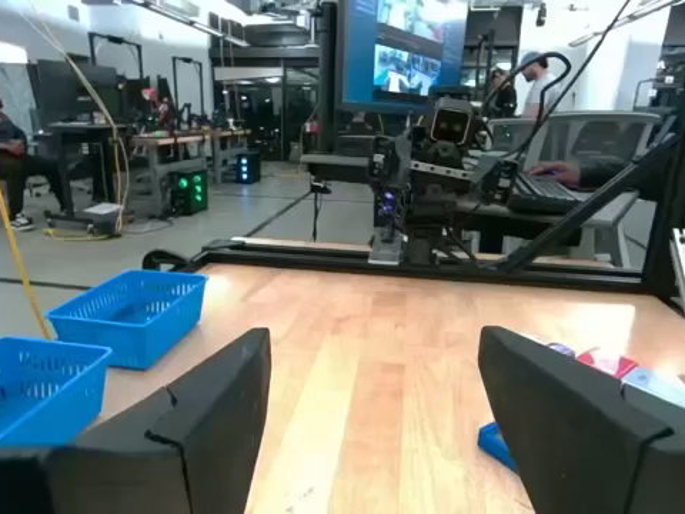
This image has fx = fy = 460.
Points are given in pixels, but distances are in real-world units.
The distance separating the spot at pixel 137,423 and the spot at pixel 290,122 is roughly 5.4 metres.
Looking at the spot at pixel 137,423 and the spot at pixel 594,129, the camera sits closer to the spot at pixel 137,423.
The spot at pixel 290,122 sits 5.2 metres from the camera.
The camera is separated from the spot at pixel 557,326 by 0.6 metres.
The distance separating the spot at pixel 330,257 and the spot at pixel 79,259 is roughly 2.9 metres.
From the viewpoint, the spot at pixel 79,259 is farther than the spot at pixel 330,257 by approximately 2.3 metres.
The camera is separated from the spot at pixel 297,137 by 5.3 metres.
